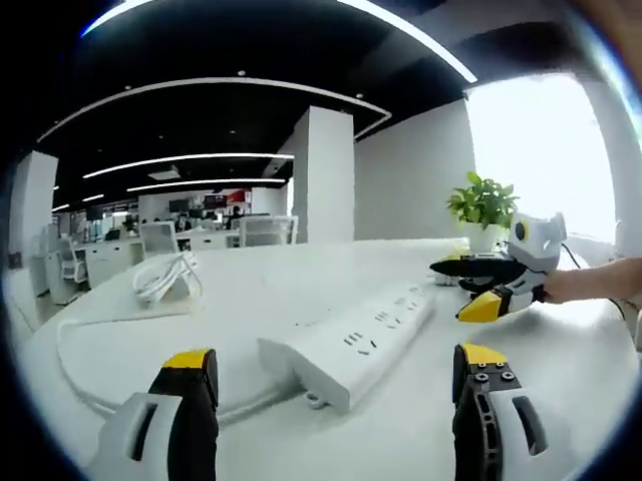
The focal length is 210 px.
Question: Please report the distance between the lens and the white desk located at [241, 292]. Report lengths in mm.
Answer: 308 mm

Question: Please report the distance between the lens and the surface at [195, 284]. Report lengths in mm.
Answer: 293 mm

Question: Please report the distance between the lens and the potted plant located at [484, 208]. Report lengths in mm.
Answer: 707 mm

Question: Please report the distance between the lens and the power strip located at [351, 337]. Report lengths in mm.
Answer: 151 mm

Question: Please report the distance between the lens and the surface at [386, 419]. Report lengths in mm.
Answer: 96 mm

Question: Please report the distance between the lens and the surface at [429, 196]. Report lengths in mm.
Answer: 2390 mm

Question: Is the surface at [345, 367] located more distant from the camera compared to the surface at [419, 199]?
Answer: no

